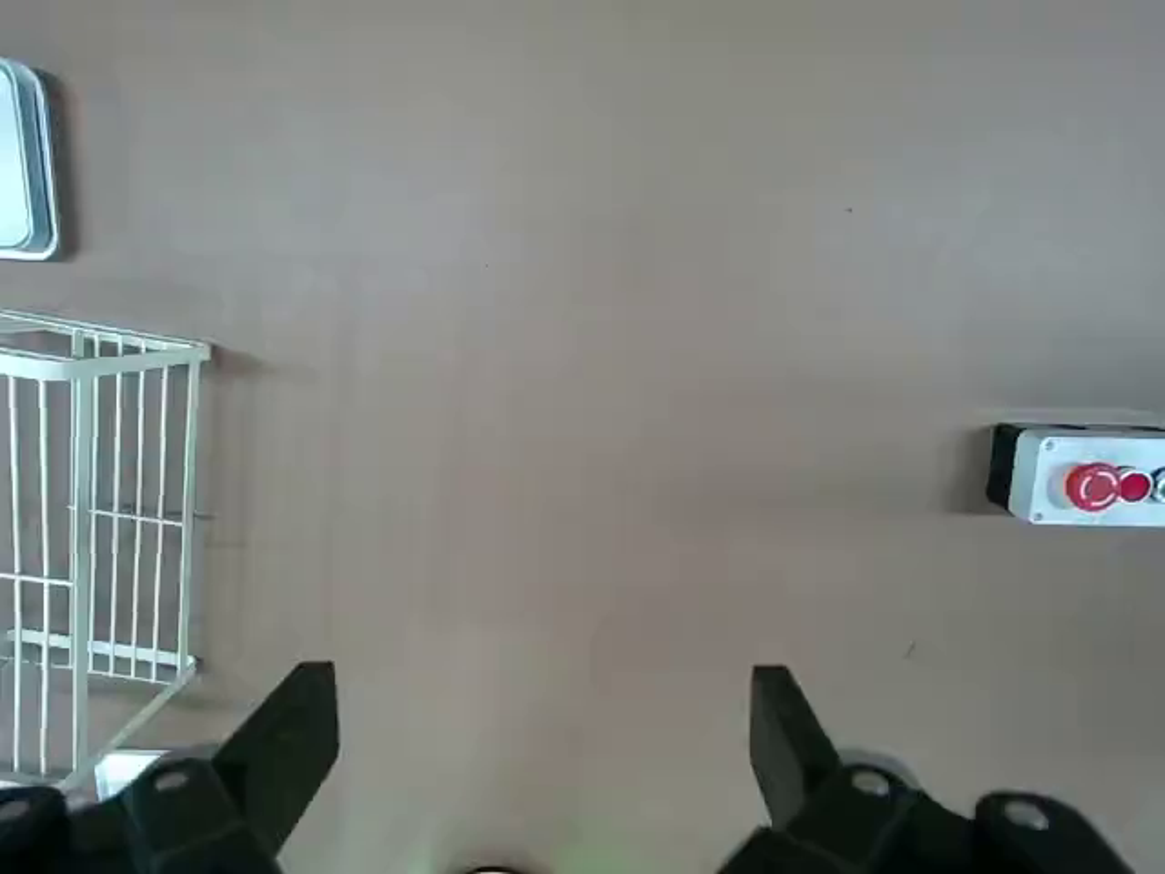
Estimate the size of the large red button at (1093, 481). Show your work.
Actual size ≈ 3.6 cm
Edge pixels: (1093, 463), (1093, 510)
Size in pixels = 510 − 463 = 47 px
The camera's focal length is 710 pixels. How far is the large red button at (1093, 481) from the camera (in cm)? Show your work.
Distance = focal length × actual size ÷ size in pixels = 710 × 3.6 ÷ 47 = 54.4 cm
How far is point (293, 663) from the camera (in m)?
0.660
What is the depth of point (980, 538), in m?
0.627
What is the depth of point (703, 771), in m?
0.677
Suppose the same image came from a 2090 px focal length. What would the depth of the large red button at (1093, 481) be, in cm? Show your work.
Distance = focal length × actual size ÷ size in pixels = 2090 × 3.6 ÷ 47 = 160.1 cm
